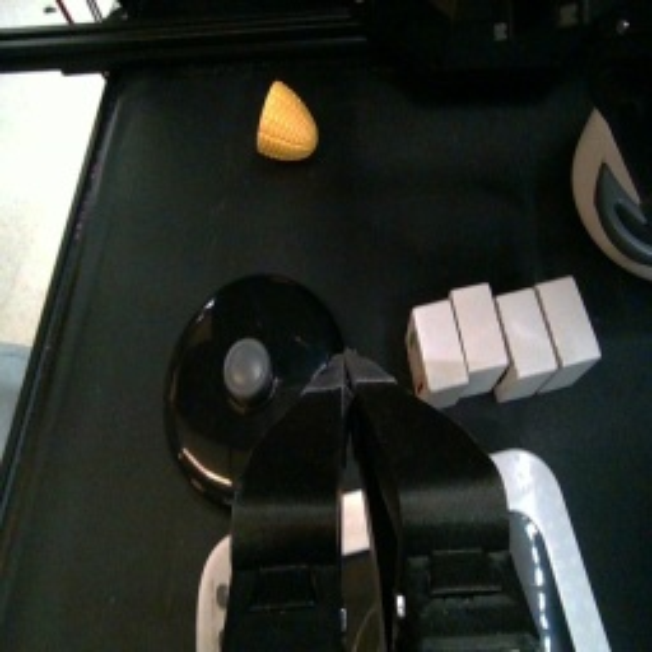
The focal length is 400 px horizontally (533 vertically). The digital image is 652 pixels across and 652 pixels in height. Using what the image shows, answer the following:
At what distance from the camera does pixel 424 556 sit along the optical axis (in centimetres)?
7.2

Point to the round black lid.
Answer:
(258, 383)

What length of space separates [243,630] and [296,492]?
19 millimetres

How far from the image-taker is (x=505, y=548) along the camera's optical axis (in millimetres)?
72

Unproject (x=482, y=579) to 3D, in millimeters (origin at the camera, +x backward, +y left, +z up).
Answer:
(-69, -27, -34)

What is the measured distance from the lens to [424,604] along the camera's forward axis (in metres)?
0.068

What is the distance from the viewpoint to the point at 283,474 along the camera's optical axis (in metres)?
0.078

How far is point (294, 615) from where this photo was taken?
0.218 ft

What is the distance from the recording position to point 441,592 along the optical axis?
0.068m

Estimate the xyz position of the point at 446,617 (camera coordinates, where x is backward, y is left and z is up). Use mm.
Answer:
(-66, -20, -36)

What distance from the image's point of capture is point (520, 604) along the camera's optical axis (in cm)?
6.7

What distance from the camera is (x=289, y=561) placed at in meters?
0.071
